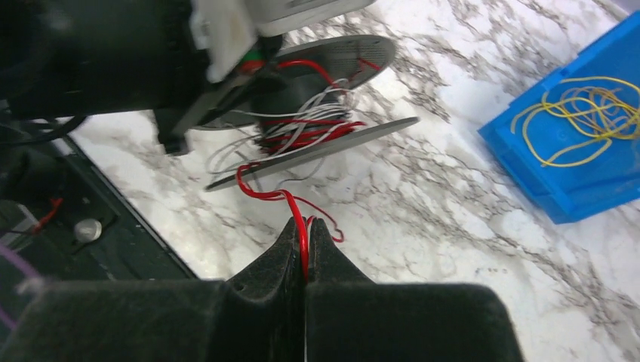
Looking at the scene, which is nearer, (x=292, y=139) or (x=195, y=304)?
(x=195, y=304)

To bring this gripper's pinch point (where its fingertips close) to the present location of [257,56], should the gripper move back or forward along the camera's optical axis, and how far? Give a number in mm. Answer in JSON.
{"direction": "back", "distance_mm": 30}

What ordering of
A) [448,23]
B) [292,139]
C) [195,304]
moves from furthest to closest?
[448,23], [292,139], [195,304]

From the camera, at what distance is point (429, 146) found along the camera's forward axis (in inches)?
17.49

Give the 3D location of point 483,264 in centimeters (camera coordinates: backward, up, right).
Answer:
(-41.4, -10.4, 20.6)

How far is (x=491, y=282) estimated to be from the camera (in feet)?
1.346

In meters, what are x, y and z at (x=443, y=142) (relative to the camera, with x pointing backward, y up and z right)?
(-0.447, 0.056, 0.166)

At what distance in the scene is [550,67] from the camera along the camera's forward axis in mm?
480

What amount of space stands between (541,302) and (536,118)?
0.808 ft

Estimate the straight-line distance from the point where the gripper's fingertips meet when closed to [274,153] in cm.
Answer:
12.5

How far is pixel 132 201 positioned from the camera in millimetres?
410

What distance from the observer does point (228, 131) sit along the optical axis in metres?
0.435

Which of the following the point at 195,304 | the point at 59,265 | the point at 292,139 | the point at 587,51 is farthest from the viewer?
the point at 59,265

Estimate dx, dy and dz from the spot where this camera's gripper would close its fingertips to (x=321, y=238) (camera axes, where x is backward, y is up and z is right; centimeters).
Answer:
(3.6, 0.0, 0.5)

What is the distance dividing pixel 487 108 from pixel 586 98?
0.140 meters

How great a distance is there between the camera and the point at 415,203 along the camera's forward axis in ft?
1.401

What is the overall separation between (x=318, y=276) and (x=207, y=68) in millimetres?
86

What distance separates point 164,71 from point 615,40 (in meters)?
0.473

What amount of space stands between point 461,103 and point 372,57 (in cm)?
24.9

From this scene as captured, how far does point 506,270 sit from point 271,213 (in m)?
0.307

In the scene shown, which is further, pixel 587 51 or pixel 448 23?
pixel 448 23

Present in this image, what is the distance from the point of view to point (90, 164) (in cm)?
41.9

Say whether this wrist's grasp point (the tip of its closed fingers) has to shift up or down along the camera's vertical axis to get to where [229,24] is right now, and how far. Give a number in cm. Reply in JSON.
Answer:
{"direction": "up", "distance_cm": 6.8}

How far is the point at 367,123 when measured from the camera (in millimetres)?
447

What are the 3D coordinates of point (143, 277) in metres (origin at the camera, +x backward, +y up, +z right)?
(-0.392, -0.115, -0.216)

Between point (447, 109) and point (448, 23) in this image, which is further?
point (448, 23)

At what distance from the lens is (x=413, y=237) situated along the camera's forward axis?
0.417 m
